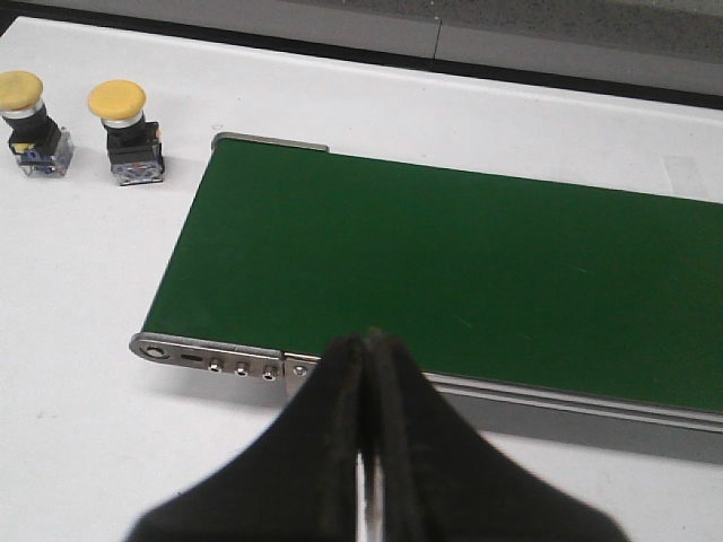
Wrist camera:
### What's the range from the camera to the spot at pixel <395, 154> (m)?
About 0.480 m from the camera.

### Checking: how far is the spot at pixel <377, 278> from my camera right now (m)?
The camera is 0.323 m from the spot at pixel <377, 278>.

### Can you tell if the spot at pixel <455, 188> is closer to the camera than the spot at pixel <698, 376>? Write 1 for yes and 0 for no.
0

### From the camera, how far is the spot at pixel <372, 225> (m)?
About 0.346 m from the camera.

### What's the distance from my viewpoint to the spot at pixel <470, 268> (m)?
The camera is 0.332 m from the spot at pixel <470, 268>.

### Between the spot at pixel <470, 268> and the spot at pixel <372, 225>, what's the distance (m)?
Looks like 0.066 m.

